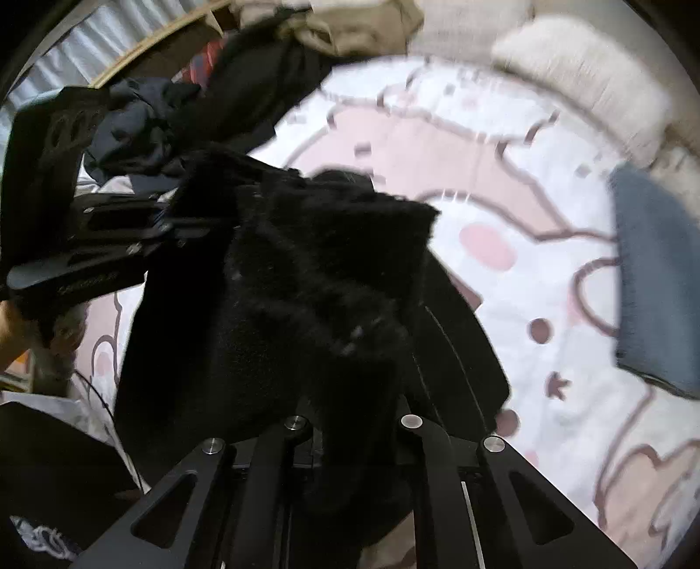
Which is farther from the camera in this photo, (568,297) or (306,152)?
(306,152)

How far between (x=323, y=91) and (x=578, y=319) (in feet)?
1.87

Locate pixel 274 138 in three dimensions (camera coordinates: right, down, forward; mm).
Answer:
(-138, -281, 394)

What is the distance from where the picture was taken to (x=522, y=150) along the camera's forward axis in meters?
0.27

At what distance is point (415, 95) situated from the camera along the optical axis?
0.36m

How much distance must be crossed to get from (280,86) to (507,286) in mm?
504

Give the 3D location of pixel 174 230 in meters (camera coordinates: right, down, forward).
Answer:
(-0.107, -0.041, 0.131)

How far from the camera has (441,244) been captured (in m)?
0.26

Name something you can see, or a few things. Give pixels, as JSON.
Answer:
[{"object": "garment", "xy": [306, 285]}]

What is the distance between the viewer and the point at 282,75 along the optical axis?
37.3 cm

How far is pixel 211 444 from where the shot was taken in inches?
2.46

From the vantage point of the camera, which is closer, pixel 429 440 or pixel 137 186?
pixel 429 440

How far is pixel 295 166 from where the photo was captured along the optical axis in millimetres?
346

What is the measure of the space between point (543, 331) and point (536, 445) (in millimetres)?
103

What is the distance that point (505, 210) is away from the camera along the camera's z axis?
25.2 cm

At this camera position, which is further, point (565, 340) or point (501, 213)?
point (501, 213)

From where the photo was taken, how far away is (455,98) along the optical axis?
339 millimetres

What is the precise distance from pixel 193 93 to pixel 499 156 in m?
0.51
